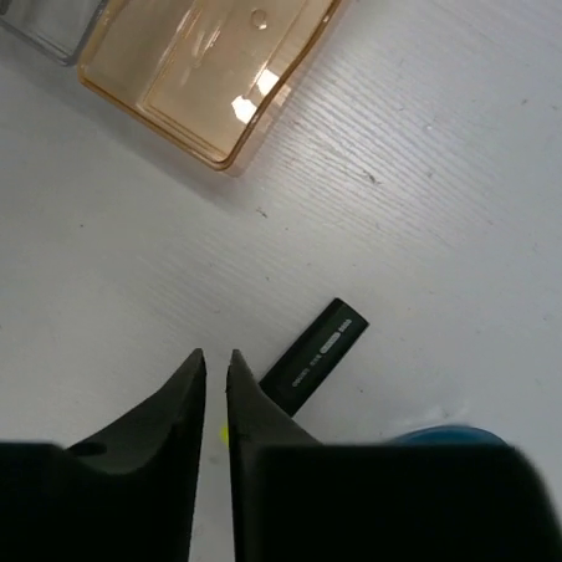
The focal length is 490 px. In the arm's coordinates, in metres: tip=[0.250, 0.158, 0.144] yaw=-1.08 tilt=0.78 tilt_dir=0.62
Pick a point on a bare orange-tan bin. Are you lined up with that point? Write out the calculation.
Bare orange-tan bin: at (202, 69)
Where the gripper would land, going straight down: (255, 307)
Offset right in the picture ≈ -0.030 m
Offset up in the picture ≈ 0.131 m
Picture right, in the arm's axes = (cos(yaw), sin(yaw)) = (cos(-1.08), sin(-1.08)) = (0.471, -0.882)
Picture up, in the arm's axes = (-sin(yaw), cos(yaw)) = (0.882, 0.471)
Move = offset right × picture right + offset up × picture up = -0.030 × (0.471, -0.882) + 0.131 × (0.882, 0.471) = (0.101, 0.088) m
New position = tip + move = (0.250, 0.158) + (0.101, 0.088) = (0.351, 0.246) m
Distance to move = √(0.101² + 0.088²) = 0.134 m
Lined up (within 0.02 m)? 0.134 ≥ 0.02, so no
